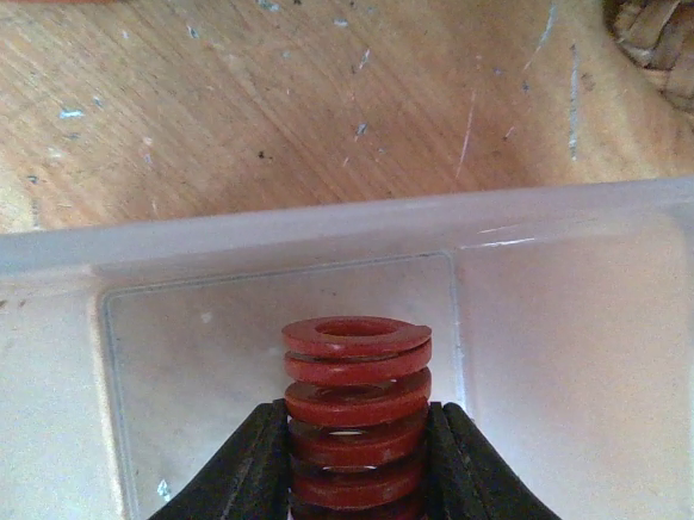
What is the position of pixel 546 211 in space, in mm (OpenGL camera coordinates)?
(59, 14, -137)

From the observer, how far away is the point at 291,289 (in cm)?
11.6

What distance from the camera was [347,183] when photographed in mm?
120

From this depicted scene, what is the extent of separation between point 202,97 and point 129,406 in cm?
7.3

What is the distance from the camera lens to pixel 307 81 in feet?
0.38

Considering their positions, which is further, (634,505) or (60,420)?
(634,505)

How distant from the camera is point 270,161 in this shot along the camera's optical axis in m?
0.11

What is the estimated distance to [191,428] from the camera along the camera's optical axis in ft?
0.36

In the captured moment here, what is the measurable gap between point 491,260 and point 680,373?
0.279ft

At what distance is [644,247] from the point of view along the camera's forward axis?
0.485ft

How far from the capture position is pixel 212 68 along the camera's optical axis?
0.360ft

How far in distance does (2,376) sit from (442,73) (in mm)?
128

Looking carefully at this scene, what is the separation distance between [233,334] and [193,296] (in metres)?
0.01

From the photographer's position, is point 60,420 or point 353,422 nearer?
point 353,422

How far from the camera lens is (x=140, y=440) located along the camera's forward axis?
0.11m

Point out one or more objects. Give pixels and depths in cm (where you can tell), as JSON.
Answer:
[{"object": "clear plastic bin", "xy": [563, 317]}, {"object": "large red spring", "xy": [355, 418], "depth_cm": 8.1}]

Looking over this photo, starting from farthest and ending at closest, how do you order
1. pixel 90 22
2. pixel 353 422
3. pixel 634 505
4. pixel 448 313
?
pixel 634 505 → pixel 448 313 → pixel 90 22 → pixel 353 422

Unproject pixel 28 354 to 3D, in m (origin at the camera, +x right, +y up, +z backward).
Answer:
(-0.069, -0.021, -0.101)
